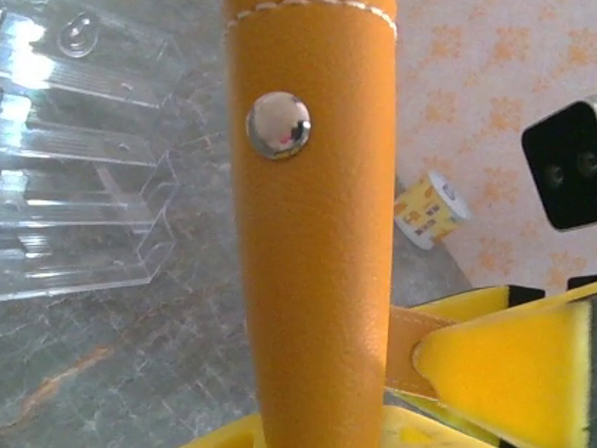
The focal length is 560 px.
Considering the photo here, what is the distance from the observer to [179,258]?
363 mm

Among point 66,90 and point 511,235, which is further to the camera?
point 511,235

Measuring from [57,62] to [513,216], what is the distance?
1.969ft

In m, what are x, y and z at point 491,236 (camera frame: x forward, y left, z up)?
(0.738, -0.258, -0.017)

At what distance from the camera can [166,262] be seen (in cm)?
35.1

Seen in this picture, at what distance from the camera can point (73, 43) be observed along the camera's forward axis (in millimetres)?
284

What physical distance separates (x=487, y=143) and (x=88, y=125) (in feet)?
1.897

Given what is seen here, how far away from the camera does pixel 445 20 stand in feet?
2.587

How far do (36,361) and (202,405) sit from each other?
0.088 m

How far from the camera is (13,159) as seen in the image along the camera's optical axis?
10.38 inches

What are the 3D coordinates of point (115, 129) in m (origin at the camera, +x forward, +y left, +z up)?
(0.313, 0.100, 0.051)

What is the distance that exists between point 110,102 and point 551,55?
0.598 m

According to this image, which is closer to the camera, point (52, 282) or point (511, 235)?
point (52, 282)

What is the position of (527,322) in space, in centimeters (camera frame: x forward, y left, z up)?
(12.3, -5.1, -2.2)

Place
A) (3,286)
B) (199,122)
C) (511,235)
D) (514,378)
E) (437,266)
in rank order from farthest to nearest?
(511,235), (437,266), (199,122), (3,286), (514,378)

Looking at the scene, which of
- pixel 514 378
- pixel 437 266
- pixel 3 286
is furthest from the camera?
pixel 437 266

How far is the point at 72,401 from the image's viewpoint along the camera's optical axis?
25.4 cm

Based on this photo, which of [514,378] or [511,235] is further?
[511,235]

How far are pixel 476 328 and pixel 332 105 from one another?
0.091 meters

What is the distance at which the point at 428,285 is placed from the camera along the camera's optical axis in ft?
2.003

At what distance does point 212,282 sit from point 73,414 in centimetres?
13.4

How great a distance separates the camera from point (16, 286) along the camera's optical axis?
0.887 feet

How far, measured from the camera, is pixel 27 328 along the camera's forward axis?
261 mm
